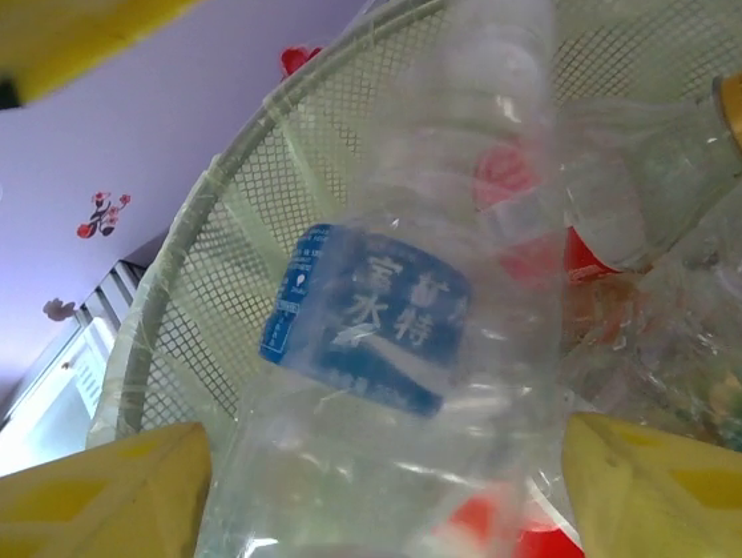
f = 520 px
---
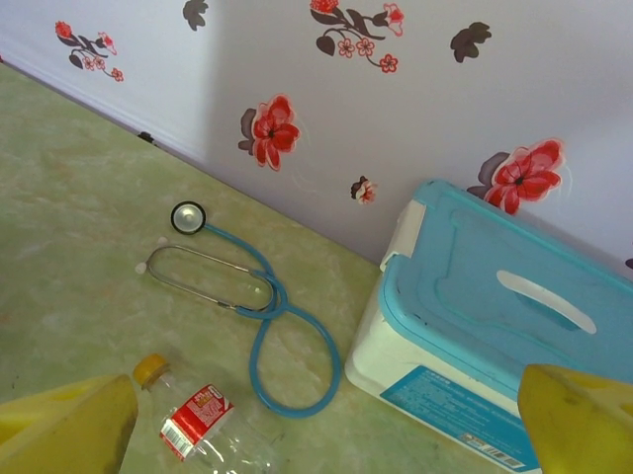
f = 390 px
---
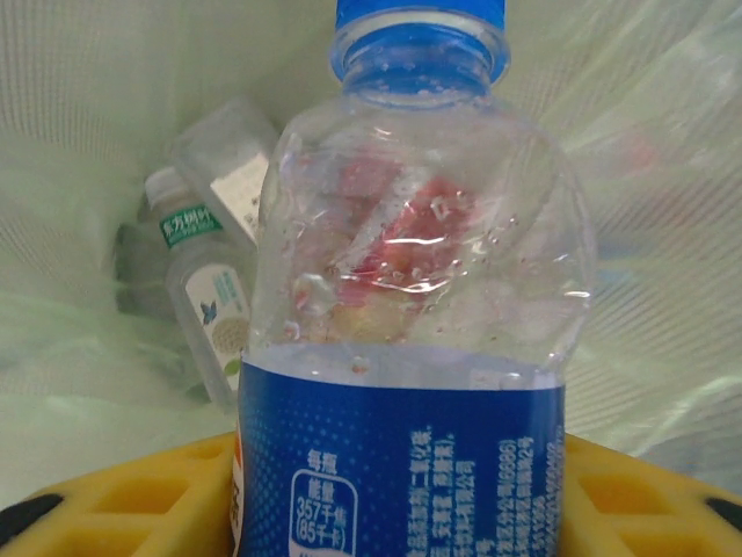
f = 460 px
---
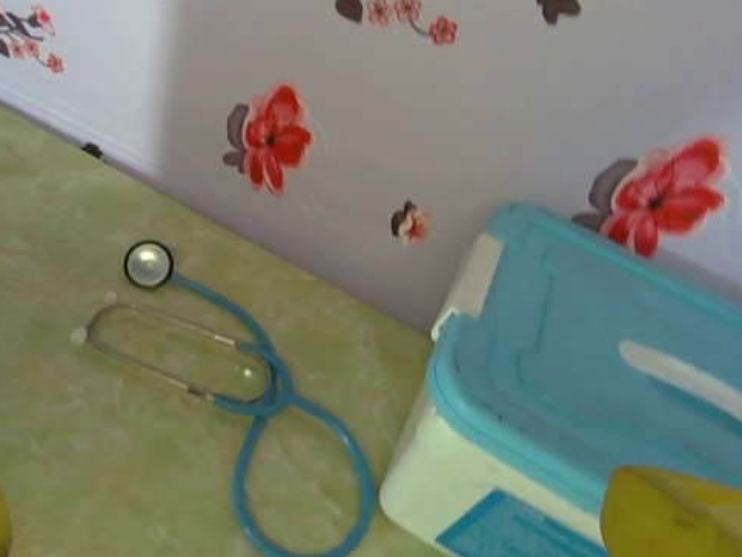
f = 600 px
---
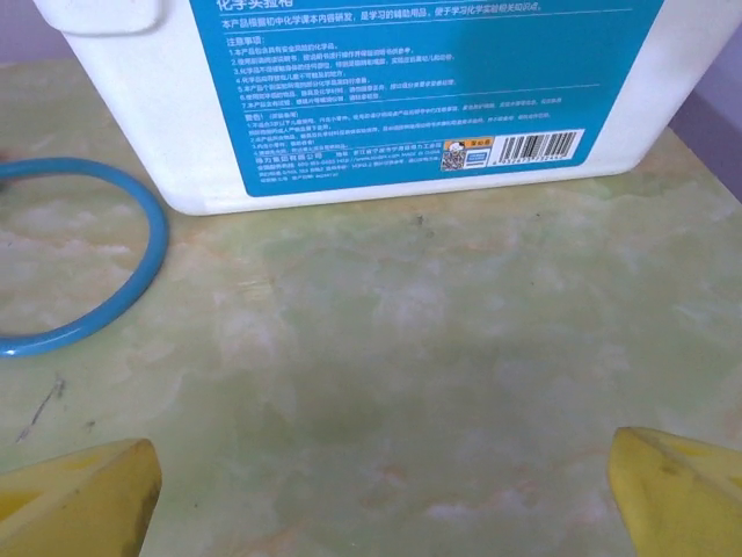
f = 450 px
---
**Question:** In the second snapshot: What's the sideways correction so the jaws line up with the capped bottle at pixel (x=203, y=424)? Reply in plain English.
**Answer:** With respect to the gripper tips, the lateral displacement of the capped bottle at pixel (x=203, y=424) is 4.0in left.

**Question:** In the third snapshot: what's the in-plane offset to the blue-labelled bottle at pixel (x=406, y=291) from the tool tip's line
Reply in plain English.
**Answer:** The horizontal and vertical correction to target the blue-labelled bottle at pixel (x=406, y=291) is 0.2in right and 1.7in up.

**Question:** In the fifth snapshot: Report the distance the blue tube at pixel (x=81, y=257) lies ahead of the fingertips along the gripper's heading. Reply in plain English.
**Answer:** The blue tube at pixel (x=81, y=257) lies ahead of the gripper tips, along the gripper axis, by 5.7in.

